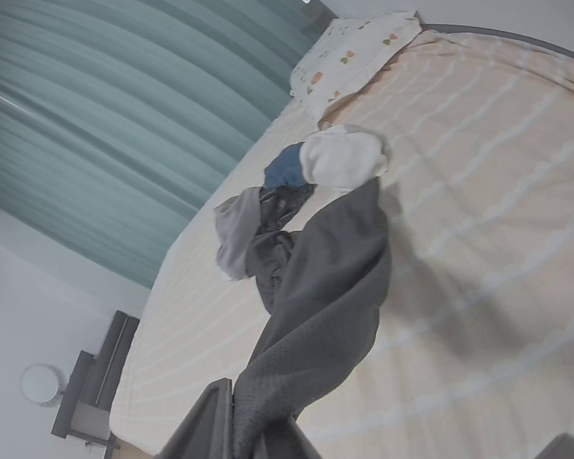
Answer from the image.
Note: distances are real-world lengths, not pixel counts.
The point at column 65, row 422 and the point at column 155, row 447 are two hundred twenty-seven centimetres apart.
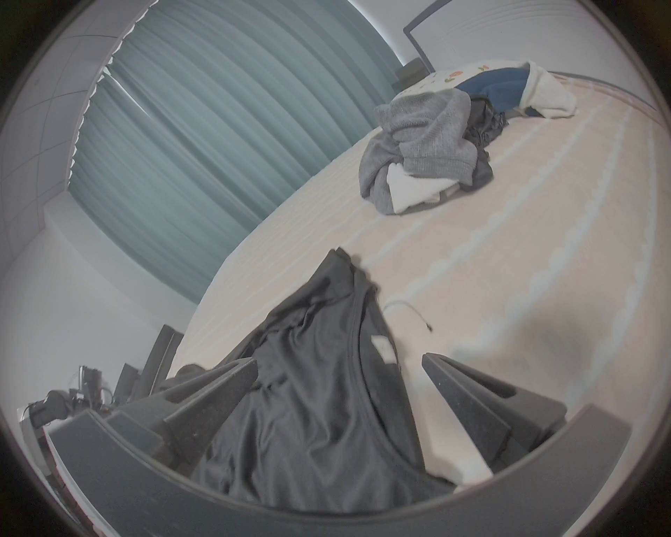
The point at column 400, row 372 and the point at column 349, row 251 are nineteen centimetres apart.
